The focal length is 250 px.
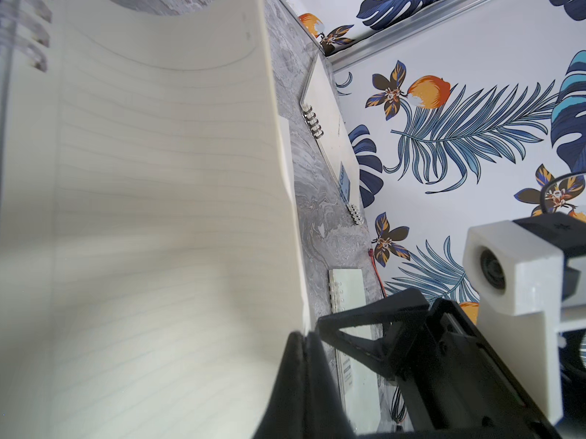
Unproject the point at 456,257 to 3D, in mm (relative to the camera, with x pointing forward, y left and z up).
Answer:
(579, -397, -85)

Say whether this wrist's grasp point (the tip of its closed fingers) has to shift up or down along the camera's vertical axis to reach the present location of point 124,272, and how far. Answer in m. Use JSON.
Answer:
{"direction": "up", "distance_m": 0.025}

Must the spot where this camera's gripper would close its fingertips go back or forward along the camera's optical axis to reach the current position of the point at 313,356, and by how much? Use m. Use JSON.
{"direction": "back", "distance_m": 0.017}

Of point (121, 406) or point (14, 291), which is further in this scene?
point (121, 406)

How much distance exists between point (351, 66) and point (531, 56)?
37.2 centimetres

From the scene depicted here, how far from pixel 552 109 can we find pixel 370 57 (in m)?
0.394

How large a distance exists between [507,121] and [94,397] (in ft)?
2.319

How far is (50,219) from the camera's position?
93 millimetres

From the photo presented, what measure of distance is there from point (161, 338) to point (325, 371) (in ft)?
0.284

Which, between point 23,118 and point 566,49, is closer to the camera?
point 23,118

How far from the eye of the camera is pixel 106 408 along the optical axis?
0.334 feet

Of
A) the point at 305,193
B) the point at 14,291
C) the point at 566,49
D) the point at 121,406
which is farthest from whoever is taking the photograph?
the point at 566,49

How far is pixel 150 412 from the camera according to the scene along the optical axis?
114mm

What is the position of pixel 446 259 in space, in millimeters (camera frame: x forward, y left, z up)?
(591, -380, -92)

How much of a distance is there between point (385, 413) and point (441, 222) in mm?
399

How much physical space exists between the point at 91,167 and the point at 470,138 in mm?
657

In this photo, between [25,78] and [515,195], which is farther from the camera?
[515,195]

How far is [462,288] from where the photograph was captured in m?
0.584

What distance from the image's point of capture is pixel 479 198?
536 mm

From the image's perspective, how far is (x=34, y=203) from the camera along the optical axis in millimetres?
90

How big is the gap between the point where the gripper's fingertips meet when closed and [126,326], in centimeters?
7.7

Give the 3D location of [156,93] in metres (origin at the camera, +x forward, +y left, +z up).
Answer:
(0.133, 0.073, 0.063)

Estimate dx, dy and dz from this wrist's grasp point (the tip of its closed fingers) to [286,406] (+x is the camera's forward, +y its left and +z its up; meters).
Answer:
(-0.034, 0.007, 0.003)

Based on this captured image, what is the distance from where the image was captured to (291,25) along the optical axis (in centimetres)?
37.1

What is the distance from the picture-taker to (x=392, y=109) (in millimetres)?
589

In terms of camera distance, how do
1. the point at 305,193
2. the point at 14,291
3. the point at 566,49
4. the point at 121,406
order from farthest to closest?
the point at 566,49, the point at 305,193, the point at 121,406, the point at 14,291

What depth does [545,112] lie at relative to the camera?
0.458 meters
